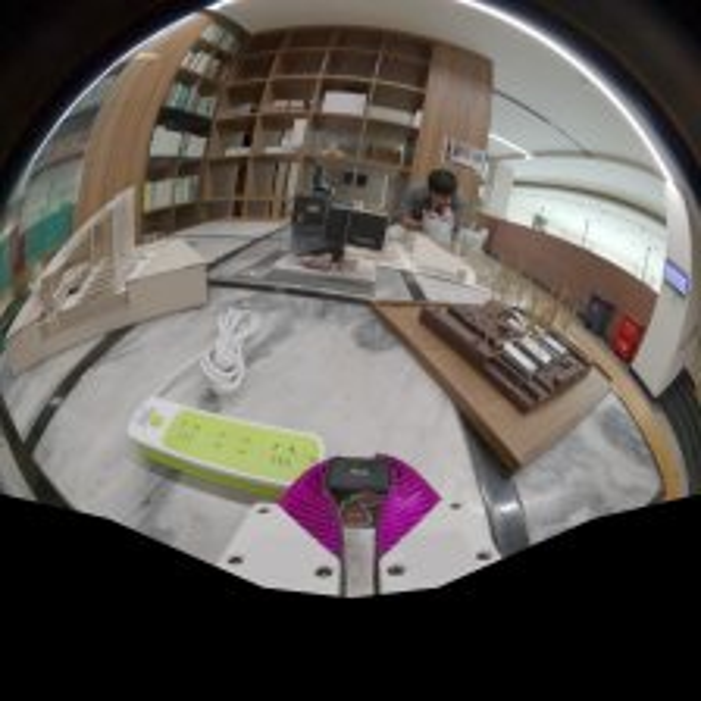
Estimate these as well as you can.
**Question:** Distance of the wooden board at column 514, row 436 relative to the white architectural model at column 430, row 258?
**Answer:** 919 millimetres

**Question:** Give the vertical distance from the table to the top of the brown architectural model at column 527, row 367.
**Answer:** 49 millimetres

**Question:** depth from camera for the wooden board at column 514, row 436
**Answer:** 304 millimetres

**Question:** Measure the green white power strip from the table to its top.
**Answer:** 33 millimetres

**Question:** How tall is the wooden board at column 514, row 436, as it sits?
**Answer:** 21 millimetres

